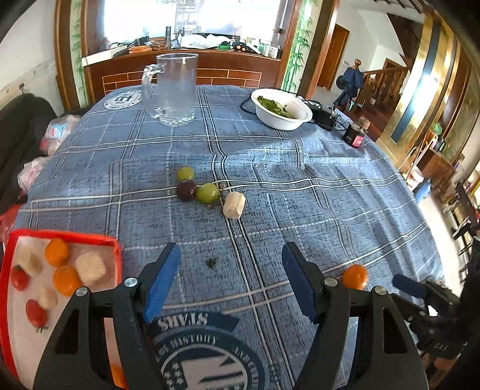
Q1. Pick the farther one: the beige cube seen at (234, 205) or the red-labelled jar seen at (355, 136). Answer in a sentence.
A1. The red-labelled jar is the farther one.

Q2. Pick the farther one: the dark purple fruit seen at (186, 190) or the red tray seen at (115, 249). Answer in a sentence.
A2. The dark purple fruit is the farther one.

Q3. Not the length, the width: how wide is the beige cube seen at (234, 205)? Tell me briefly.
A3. 2.5 centimeters, roughly.

